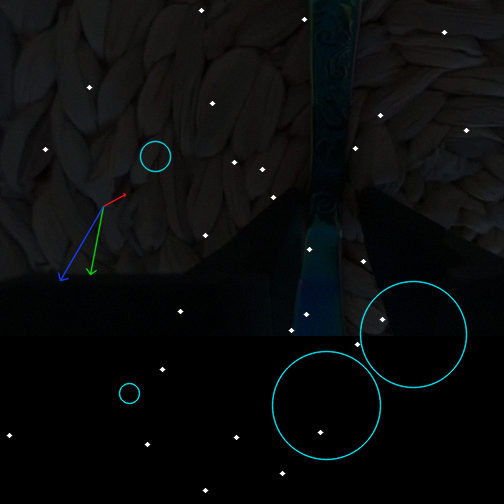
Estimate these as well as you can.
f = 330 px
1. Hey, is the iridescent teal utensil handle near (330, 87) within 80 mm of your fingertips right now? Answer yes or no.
yes
